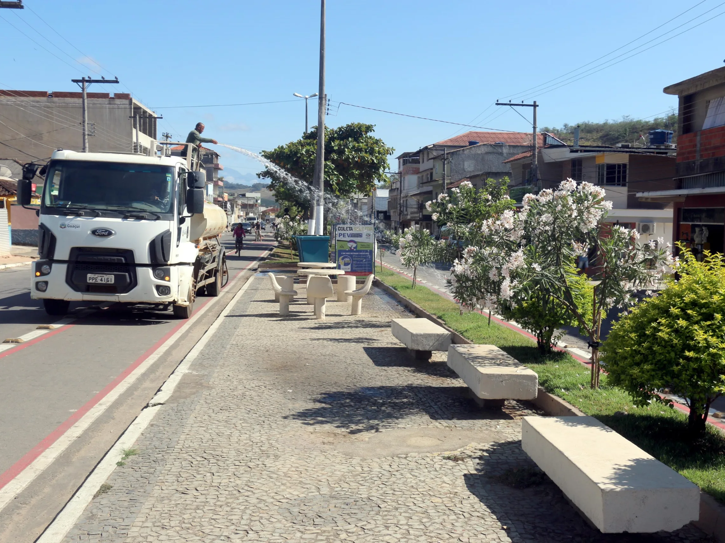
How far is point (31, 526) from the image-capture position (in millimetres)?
4312

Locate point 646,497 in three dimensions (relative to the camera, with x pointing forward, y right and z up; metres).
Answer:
(3.94, 1.60, -1.28)

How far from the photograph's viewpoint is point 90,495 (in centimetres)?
470

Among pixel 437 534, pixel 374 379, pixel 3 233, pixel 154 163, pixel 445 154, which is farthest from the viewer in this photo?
pixel 445 154

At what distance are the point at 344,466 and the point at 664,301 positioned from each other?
111 inches

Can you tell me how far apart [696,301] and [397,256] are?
134ft

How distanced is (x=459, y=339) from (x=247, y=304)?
7.08 metres

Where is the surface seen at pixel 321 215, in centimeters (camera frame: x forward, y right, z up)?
(2801, -162, 223)

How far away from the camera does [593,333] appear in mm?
7834

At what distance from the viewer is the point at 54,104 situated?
55.6 meters

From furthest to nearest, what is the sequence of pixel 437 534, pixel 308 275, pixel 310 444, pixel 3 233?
1. pixel 3 233
2. pixel 308 275
3. pixel 310 444
4. pixel 437 534

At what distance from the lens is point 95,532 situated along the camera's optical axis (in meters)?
4.13

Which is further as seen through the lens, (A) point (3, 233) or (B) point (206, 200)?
(A) point (3, 233)

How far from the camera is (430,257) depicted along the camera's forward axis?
15.2 metres

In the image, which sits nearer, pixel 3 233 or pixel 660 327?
pixel 660 327

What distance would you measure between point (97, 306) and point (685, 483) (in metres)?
13.3

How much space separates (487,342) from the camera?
33.6 ft

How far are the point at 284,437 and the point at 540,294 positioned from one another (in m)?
3.70

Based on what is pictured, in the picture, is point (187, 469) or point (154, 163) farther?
point (154, 163)

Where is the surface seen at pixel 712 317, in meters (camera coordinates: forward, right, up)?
(5.28, 2.65, -0.35)

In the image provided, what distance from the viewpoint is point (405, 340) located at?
9.96 m

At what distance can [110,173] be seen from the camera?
12.5 metres

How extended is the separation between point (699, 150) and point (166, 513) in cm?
2151
